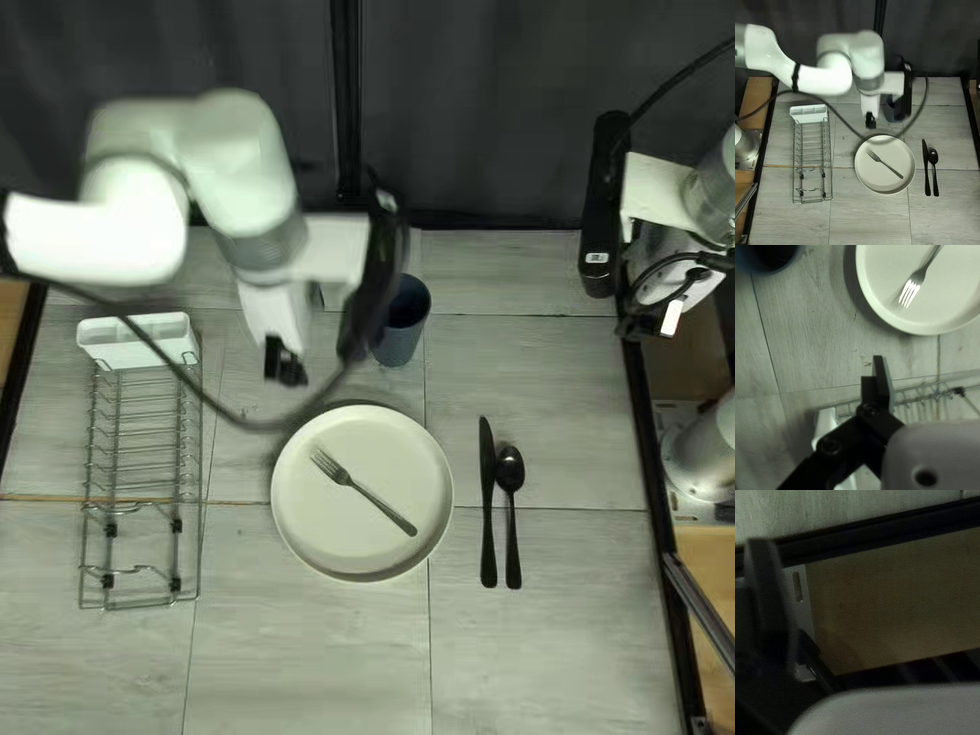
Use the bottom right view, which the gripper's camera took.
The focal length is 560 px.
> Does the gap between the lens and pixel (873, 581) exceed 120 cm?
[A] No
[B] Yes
A
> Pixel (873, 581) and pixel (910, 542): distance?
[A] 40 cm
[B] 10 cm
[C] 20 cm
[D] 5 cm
D
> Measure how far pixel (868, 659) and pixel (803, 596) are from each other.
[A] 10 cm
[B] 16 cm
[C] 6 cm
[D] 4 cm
A
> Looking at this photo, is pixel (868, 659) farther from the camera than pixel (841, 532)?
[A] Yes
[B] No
A
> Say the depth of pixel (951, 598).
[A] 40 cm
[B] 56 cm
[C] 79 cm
B
